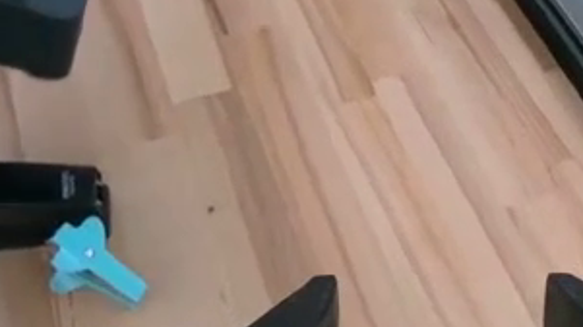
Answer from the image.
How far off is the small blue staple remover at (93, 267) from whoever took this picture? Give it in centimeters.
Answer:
33.7
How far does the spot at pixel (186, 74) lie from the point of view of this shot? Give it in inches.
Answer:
17.8
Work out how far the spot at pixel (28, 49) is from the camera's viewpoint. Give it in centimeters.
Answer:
27.9
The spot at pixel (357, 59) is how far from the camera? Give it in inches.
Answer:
18.5
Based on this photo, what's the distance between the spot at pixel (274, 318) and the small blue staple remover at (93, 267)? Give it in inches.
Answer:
10.6
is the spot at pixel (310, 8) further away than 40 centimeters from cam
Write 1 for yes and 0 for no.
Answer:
1
